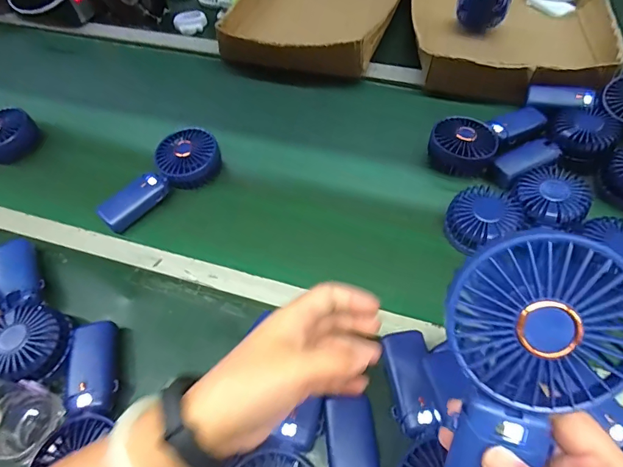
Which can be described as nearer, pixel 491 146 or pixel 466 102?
pixel 491 146

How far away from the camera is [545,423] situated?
8.08 inches

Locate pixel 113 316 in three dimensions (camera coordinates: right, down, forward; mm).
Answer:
(-235, 99, 472)

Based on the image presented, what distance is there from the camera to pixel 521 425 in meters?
0.205

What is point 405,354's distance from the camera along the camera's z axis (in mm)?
394

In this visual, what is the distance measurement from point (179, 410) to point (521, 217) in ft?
1.393

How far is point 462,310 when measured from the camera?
199mm

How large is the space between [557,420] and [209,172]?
1.576ft

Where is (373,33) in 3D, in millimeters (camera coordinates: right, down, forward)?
(99, -321, 639)

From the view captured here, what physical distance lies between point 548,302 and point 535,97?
1.690 feet

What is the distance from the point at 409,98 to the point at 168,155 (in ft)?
1.327

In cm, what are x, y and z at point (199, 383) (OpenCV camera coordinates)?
(-7.0, 9.3, 24.6)

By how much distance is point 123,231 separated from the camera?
20.73 inches

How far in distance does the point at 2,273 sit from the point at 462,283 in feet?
1.670

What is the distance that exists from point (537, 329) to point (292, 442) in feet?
0.828

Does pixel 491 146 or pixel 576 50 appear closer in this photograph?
pixel 491 146

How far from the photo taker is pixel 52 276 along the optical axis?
500 mm

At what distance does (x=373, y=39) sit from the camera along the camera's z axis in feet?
2.112

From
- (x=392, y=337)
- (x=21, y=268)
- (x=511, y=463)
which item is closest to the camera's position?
(x=511, y=463)

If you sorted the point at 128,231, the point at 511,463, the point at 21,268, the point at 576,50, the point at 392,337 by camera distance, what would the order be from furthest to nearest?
the point at 576,50 > the point at 128,231 > the point at 21,268 > the point at 392,337 > the point at 511,463

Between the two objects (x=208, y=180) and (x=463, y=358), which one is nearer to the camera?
(x=463, y=358)

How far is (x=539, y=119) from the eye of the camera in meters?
0.567

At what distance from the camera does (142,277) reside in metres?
0.472
